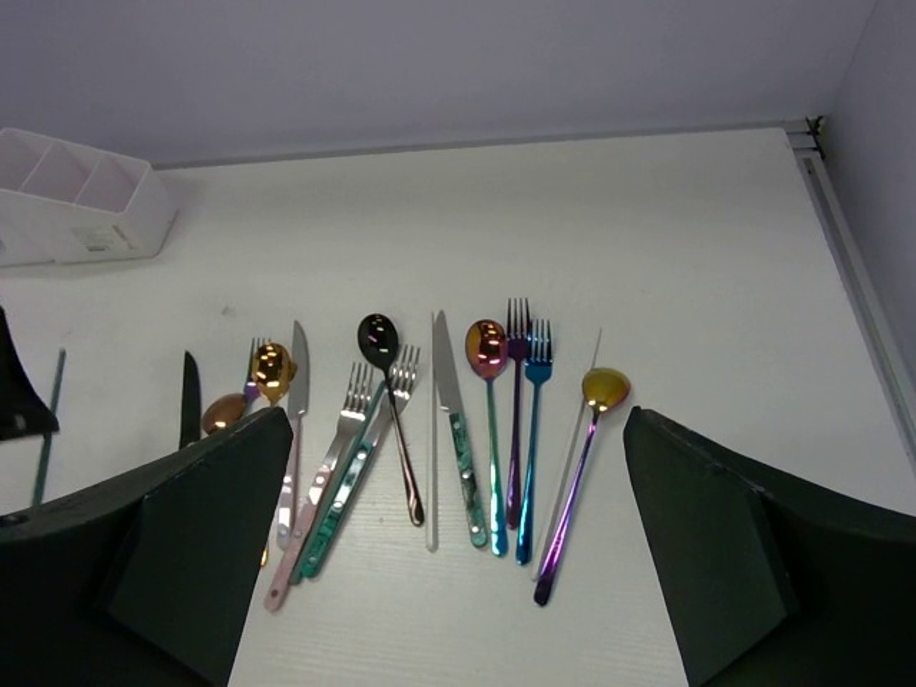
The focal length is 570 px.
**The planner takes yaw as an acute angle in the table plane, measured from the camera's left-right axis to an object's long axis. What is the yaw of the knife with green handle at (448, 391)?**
81°

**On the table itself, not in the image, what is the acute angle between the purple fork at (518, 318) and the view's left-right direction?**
87°

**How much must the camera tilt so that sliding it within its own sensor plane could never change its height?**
36°

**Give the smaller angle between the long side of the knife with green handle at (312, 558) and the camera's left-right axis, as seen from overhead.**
69°

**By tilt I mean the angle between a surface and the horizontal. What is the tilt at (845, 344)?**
0°

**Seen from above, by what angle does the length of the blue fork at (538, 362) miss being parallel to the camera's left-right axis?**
84°

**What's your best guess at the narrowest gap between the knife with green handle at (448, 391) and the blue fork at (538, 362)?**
22 mm

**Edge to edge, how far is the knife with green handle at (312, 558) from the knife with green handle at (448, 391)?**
45 mm

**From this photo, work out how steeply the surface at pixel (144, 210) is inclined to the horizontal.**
88°

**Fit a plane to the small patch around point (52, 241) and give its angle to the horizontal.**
87°

